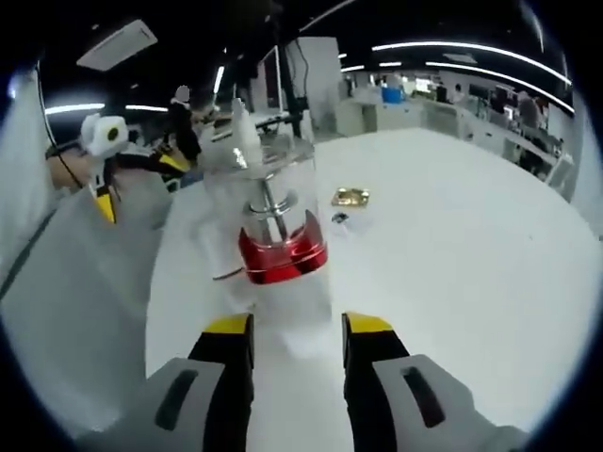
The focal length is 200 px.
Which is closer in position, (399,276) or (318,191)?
(399,276)

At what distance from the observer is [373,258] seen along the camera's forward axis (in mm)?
232

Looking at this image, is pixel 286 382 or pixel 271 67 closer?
pixel 286 382

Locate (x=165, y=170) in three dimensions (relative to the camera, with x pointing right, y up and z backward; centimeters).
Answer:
(-22.9, 9.8, -28.1)

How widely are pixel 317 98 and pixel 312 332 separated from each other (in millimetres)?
4220

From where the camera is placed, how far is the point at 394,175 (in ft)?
1.322

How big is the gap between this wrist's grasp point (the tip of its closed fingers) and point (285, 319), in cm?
7.5

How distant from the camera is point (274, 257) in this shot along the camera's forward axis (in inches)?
3.09

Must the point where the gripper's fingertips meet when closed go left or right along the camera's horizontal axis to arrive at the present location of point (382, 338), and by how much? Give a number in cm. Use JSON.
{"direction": "right", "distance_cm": 2.7}

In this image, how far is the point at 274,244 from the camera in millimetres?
78

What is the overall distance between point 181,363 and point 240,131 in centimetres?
10.2

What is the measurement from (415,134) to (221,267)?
3.036 ft

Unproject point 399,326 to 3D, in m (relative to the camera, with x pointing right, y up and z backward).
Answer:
(0.097, -0.095, -0.158)

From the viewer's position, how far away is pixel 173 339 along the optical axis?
0.174m

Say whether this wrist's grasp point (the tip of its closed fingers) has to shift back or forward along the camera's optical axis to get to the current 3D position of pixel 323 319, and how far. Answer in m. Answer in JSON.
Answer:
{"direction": "forward", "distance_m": 0.054}

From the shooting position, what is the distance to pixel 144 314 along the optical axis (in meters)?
0.204

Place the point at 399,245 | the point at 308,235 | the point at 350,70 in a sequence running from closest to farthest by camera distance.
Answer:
1. the point at 308,235
2. the point at 399,245
3. the point at 350,70

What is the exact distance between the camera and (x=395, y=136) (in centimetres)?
69.9

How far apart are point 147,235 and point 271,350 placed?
0.402 metres

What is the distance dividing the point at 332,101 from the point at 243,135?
429.8cm

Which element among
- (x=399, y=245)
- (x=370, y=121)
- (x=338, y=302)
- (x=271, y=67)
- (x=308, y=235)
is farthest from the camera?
(x=370, y=121)

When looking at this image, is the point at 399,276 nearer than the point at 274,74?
Yes

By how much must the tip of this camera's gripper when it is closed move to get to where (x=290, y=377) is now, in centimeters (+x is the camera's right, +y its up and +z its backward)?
(-1.8, -7.5, -1.1)

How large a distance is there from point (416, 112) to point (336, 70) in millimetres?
2491

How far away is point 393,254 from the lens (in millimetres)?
231

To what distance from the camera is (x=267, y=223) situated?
0.245 ft

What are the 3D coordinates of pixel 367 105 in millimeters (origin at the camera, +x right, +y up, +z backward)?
(1119, 1951, -2629)
